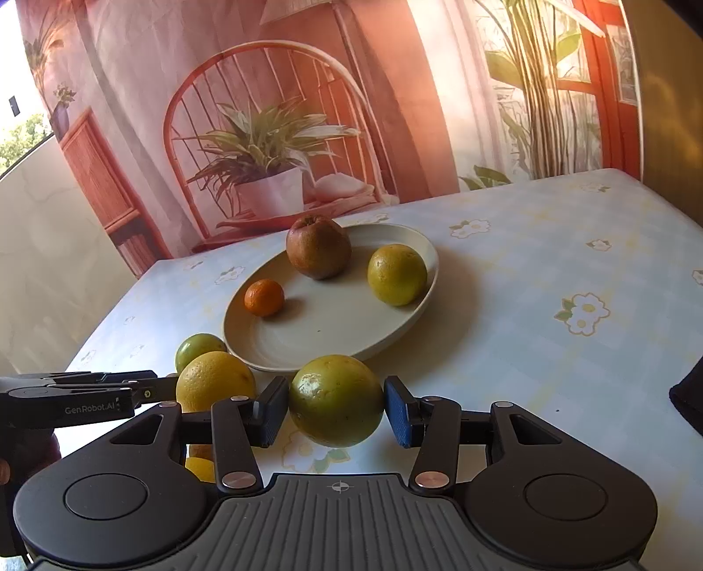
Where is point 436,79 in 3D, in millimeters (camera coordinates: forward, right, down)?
(395, 150, -345)

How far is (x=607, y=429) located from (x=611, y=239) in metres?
0.201

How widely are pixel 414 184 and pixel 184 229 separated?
19.57 inches

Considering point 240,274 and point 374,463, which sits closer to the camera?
point 374,463

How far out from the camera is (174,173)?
575mm

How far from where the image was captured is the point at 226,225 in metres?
0.650

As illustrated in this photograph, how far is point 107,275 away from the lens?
888 mm

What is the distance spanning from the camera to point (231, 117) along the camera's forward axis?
48.1 centimetres

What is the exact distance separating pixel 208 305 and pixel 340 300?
0.184 m

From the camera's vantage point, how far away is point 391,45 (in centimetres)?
36.8

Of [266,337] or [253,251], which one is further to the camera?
[253,251]

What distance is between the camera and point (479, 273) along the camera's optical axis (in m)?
0.259

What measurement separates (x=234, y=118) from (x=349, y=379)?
0.533 metres

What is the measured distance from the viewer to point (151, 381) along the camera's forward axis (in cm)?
20.9

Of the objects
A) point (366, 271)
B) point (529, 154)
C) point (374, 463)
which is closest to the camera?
point (374, 463)

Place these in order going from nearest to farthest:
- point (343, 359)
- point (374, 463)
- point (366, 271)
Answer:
point (343, 359), point (374, 463), point (366, 271)

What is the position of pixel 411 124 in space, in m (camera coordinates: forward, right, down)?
(0.454, 0.116, -0.289)

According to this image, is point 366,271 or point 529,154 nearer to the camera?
point 366,271

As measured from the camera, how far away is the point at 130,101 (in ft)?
1.514

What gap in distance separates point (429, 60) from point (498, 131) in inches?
6.19

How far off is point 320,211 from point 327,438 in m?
0.501

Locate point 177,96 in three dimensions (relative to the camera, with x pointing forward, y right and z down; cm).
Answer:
(45.6, -29.1, -38.4)

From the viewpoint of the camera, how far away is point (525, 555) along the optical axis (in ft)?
0.110
